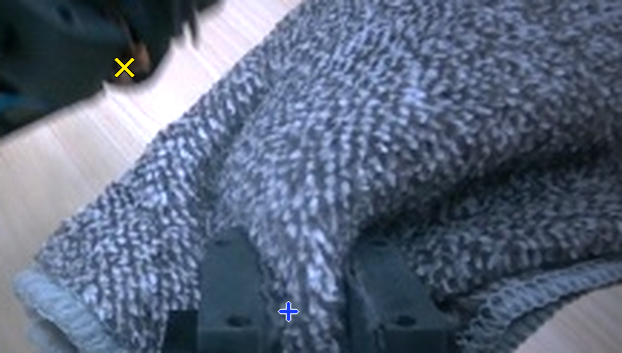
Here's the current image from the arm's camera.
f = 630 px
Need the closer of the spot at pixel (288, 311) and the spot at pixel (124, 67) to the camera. the spot at pixel (288, 311)
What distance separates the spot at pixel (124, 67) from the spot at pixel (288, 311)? 2.5 in
